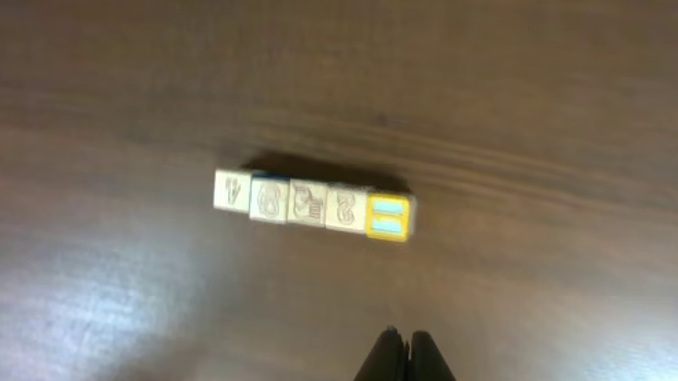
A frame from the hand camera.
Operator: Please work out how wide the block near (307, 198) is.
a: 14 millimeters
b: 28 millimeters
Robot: b
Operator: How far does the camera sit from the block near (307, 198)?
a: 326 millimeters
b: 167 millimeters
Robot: a
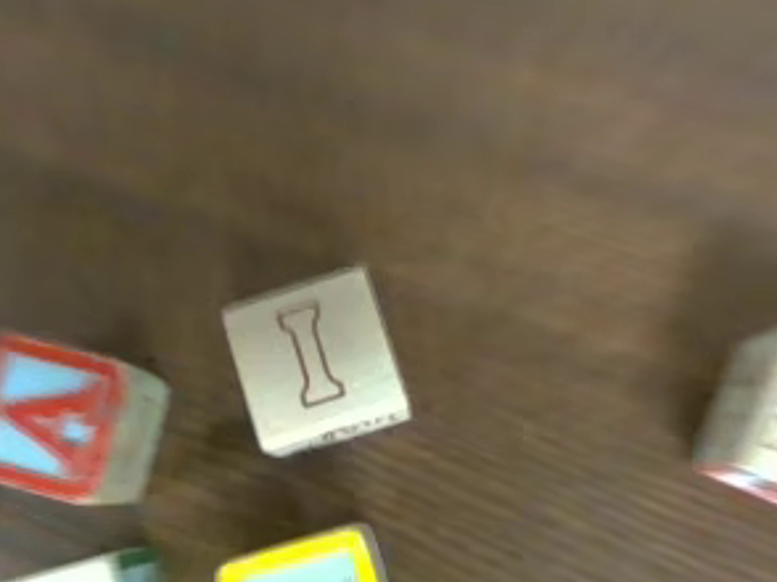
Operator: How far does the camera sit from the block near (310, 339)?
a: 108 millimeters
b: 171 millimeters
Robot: b
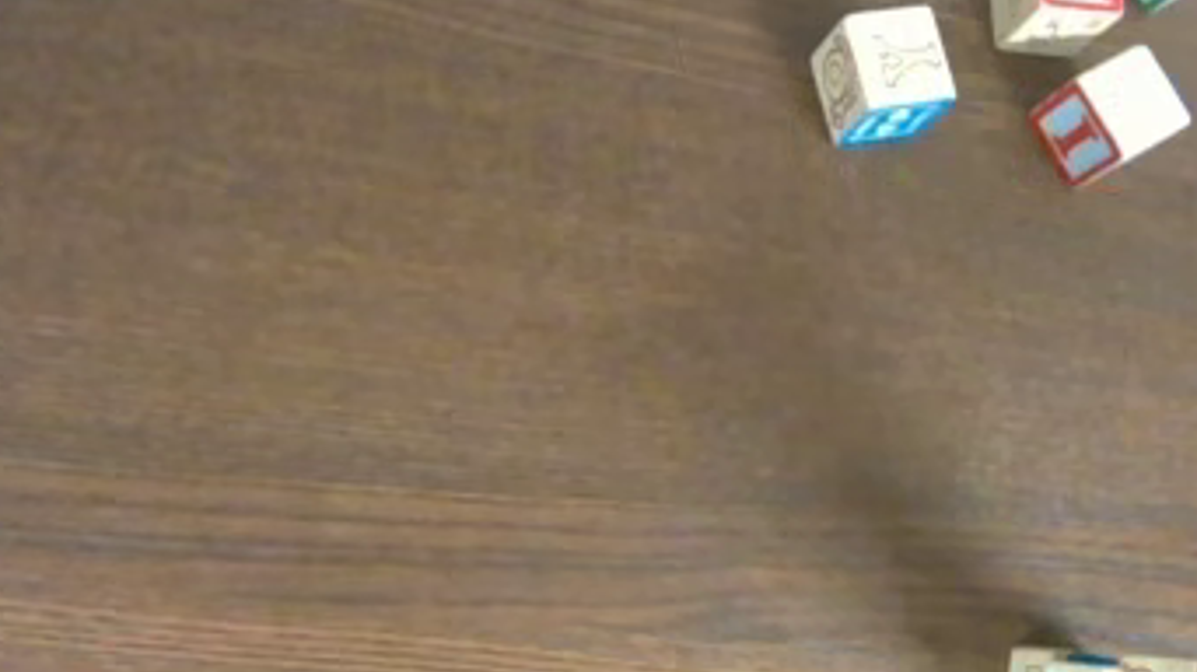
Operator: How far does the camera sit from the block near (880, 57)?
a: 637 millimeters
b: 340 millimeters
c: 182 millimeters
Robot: b
